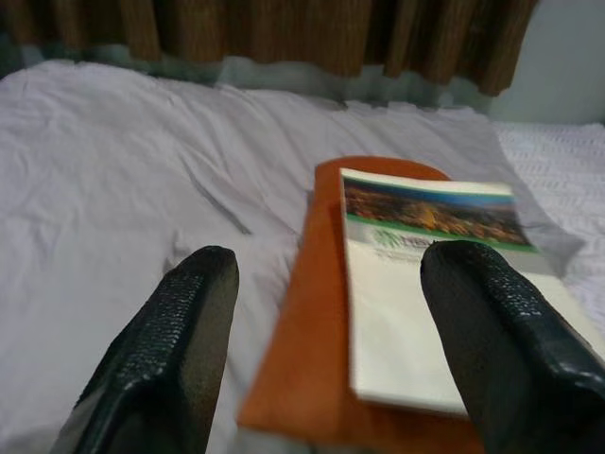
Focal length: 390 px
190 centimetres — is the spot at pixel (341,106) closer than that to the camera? Yes
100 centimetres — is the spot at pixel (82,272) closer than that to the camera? Yes
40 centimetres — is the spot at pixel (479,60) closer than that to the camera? No
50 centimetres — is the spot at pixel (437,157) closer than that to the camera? No
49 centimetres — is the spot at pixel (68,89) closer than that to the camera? No
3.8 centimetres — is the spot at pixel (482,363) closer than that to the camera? No
